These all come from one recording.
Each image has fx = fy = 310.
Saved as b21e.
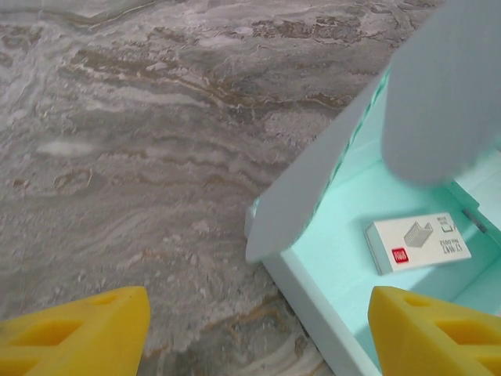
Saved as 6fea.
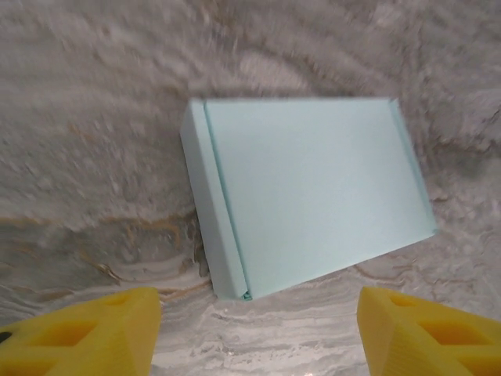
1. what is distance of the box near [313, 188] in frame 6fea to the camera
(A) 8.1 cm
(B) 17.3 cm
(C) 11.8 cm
B
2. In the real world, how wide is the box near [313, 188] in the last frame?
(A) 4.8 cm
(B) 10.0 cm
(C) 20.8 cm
B
